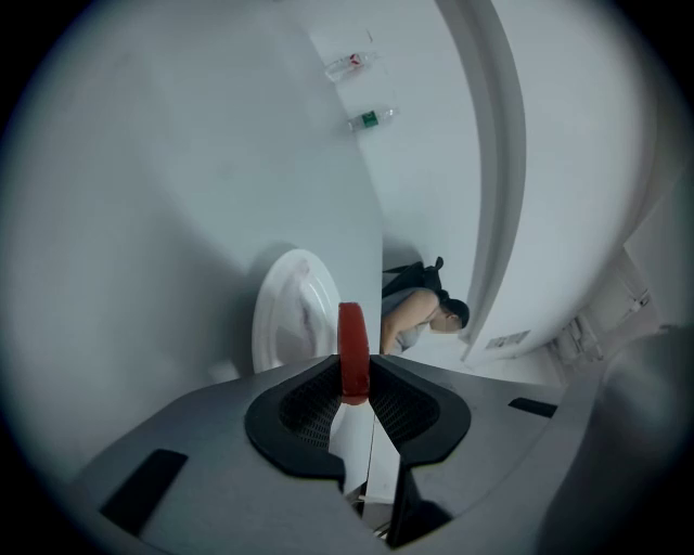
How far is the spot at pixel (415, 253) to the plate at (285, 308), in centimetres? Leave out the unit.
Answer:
102.1
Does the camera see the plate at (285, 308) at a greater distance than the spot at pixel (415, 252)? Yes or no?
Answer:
no
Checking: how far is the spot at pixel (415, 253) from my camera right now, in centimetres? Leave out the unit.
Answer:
100.4
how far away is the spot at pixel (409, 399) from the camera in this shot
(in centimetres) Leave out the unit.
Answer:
6.2
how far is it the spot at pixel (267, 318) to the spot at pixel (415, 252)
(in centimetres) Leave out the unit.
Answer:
104.0
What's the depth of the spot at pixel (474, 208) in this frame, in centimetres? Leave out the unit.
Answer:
73.6
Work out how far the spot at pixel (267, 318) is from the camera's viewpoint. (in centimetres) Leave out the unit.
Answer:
9.5
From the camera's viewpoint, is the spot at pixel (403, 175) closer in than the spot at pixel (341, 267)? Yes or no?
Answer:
no
